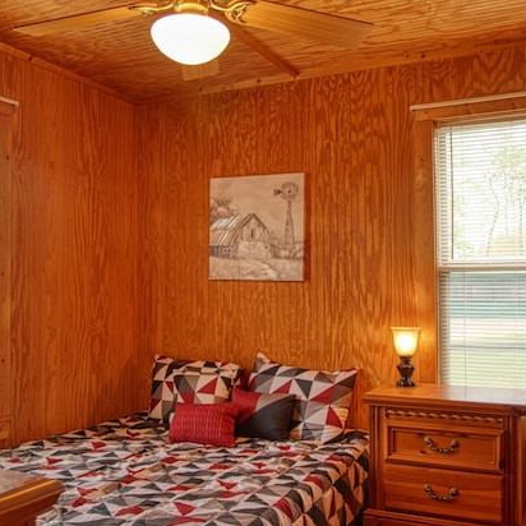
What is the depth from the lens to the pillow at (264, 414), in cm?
336.1
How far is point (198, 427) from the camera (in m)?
3.275
